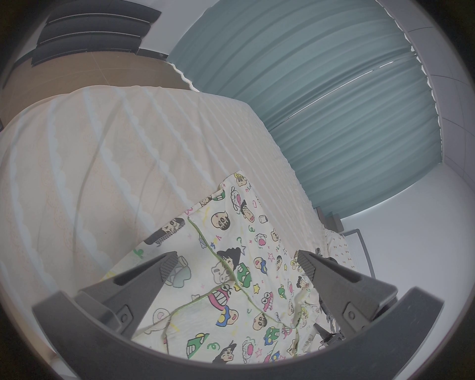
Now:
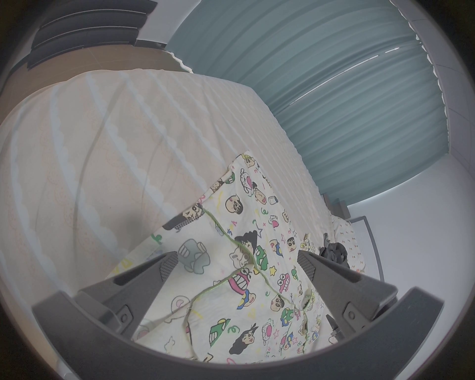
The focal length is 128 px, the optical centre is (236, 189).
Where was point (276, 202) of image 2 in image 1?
[266, 221]
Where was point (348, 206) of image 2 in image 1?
[341, 219]
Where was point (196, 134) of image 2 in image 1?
[189, 157]
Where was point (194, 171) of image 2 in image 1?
[185, 195]
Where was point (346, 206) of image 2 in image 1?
[340, 219]
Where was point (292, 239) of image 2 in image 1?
[280, 257]
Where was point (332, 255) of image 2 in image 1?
hidden
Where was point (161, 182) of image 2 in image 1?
[153, 208]
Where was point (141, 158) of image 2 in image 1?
[134, 184]
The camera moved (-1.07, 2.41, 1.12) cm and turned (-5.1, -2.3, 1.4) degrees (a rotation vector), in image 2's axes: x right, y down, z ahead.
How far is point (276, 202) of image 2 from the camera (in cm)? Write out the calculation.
Same point in image 1: (266, 221)
Lens distortion: small
With the camera's turn undone = (266, 221) rotated by (5.1, 2.3, -1.4) degrees = (272, 209)
Shift in y = 209 - 202 = 7 px, too small to triangulate
Depth by eye: about 35.9 cm
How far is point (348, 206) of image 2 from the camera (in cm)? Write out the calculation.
Same point in image 1: (341, 219)
Lens distortion: too large to triangulate
Depth by eye: about 155.2 cm
